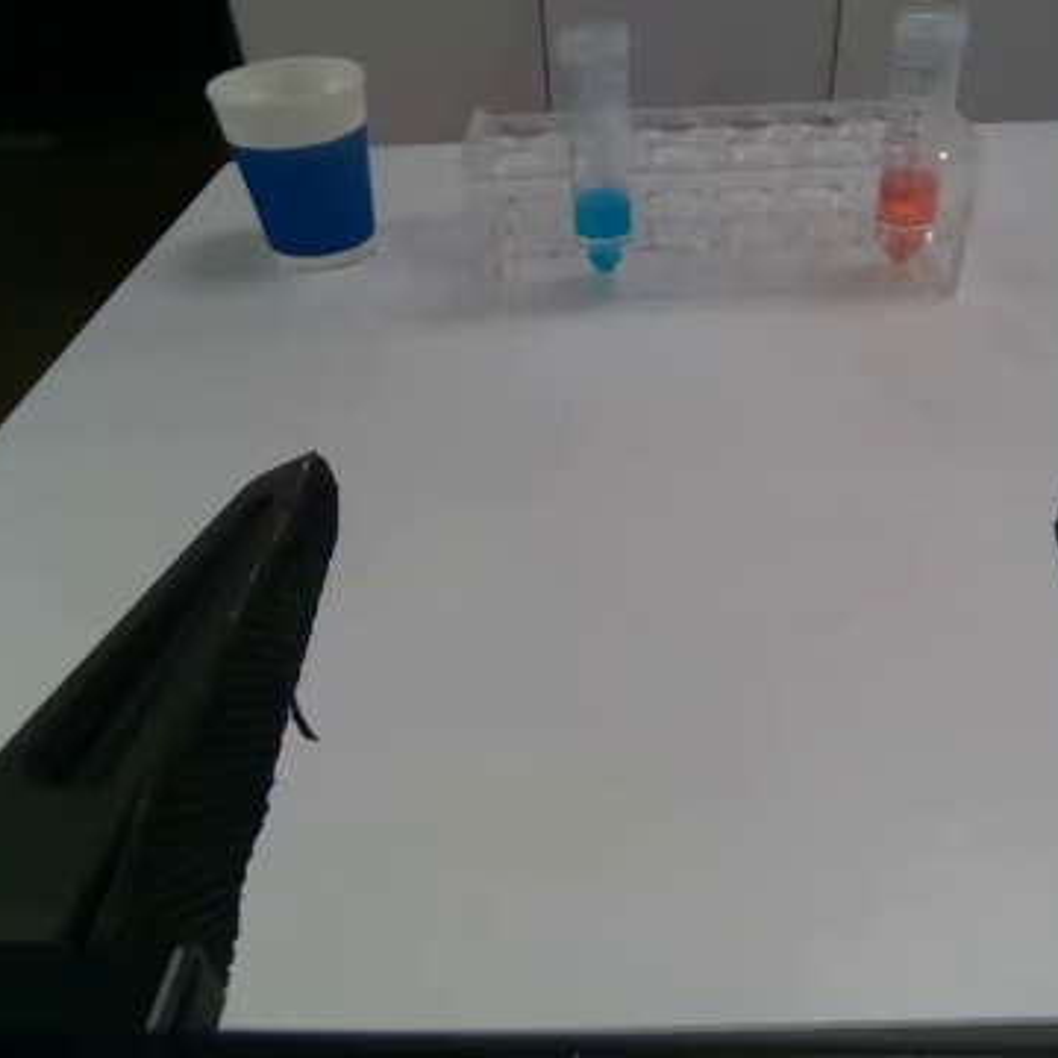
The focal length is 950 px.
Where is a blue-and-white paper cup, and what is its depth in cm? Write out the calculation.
Pixel: (289, 101)
Edges: (283, 60), (299, 266)
Size in pixels = √((299 - 283)² + (266 - 60)²) = 207 px
Actual size ≈ 10.6 cm
Depth = focal length · actual size / size in pixels = 950 · 10.6 / 207 = 48.6 cm
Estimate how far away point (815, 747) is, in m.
0.27
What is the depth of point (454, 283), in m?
0.49
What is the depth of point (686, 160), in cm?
43.8
